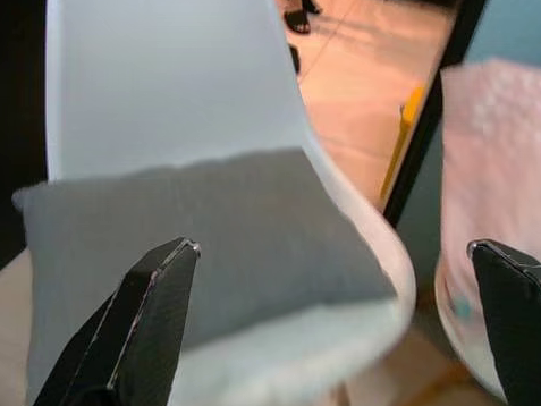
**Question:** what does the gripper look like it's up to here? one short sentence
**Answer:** It seems to be reaching toward the cushion on the chair, perhaps to pick it up or move it.

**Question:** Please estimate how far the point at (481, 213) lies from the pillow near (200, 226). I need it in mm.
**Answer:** 342 millimetres

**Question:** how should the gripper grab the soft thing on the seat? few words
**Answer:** Pinch a corner or edge, then lift gently

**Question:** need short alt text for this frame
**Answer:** Gripper over a white chair with a gray cushion

